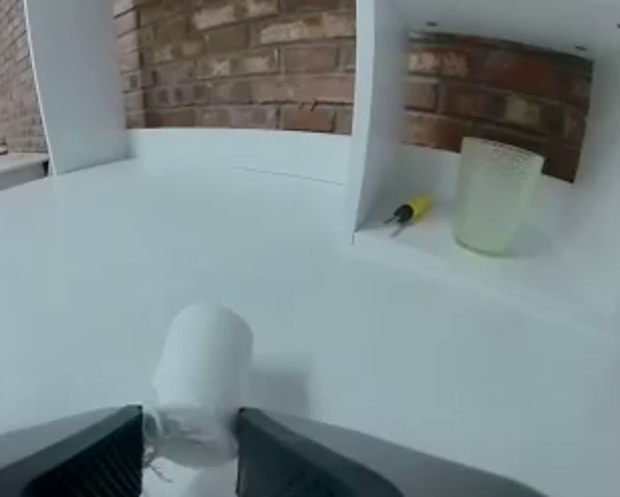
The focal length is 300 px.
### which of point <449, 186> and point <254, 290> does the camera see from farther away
Looking at point <449, 186> and point <254, 290>, the one further back is point <449, 186>.

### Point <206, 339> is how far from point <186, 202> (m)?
The straight-line distance between point <186, 202> and point <206, 339> is 0.339 metres.

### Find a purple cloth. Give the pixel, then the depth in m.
I don't see the purple cloth anywhere in the frame.

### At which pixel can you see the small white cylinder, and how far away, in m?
<204, 361>, 0.101 metres

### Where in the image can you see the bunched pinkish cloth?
This photo doesn't show any bunched pinkish cloth.

